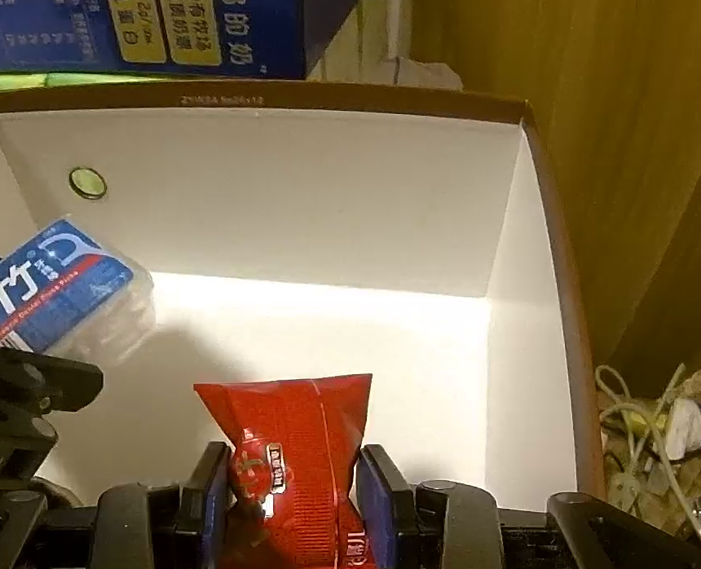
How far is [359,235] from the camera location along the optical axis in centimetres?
28.2

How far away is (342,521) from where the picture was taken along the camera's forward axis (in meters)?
0.12

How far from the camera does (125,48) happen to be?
26.9cm

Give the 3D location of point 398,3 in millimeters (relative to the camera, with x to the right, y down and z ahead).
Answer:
(40, -217, 437)

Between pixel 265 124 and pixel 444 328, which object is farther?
pixel 444 328

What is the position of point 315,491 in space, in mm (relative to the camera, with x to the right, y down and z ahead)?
(-7, 45, 126)

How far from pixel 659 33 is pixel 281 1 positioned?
36.5cm

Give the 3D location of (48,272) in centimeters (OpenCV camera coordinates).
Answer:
(-10.7, -0.5, 20.0)

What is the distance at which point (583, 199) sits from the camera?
57.6 cm

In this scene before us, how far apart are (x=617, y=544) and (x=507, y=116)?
0.18 meters

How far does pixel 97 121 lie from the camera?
9.67 inches

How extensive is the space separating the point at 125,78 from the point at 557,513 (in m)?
0.28

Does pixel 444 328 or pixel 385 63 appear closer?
pixel 444 328

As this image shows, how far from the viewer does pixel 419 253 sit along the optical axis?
28.6cm

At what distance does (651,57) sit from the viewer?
45.5 centimetres

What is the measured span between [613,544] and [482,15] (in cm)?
45.2

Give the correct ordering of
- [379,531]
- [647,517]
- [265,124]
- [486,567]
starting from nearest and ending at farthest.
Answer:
1. [486,567]
2. [379,531]
3. [265,124]
4. [647,517]

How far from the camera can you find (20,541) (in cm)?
6.9

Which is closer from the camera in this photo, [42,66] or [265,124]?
[265,124]

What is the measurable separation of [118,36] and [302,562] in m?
0.25

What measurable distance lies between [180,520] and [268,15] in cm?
21.3

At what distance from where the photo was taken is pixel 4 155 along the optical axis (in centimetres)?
26.3

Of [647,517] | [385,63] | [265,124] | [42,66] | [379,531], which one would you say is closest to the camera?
[379,531]
